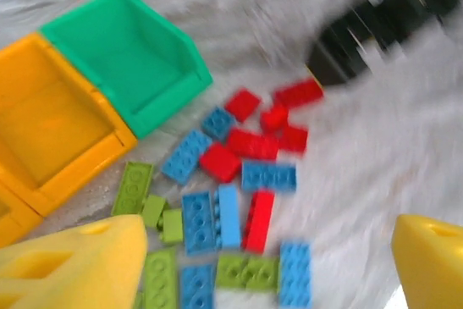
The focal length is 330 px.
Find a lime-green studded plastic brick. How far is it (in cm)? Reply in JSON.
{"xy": [238, 271], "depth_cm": 33.5}
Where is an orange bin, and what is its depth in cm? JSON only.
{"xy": [55, 131], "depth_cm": 41.1}
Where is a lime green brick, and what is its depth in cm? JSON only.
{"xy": [155, 205], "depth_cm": 34.9}
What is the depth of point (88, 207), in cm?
37.2
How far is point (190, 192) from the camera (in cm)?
39.0
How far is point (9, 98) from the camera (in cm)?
41.1
